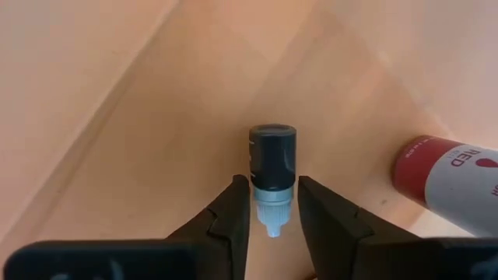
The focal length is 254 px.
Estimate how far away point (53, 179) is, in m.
0.095
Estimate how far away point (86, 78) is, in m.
0.089
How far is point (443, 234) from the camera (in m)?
0.152
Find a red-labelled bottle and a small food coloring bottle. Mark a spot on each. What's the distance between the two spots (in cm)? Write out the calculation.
Red-labelled bottle: at (451, 178), depth: about 10.3 cm
Small food coloring bottle: at (272, 180), depth: about 9.5 cm
Offset across the image: about 7.4 cm
Depth offset = 10.3 - 9.5 = 0.8 cm
Distance = sqrt(offset across the image^2 + depth offset^2) = sqrt(7.4^2 + 0.8^2) = 7.4 cm
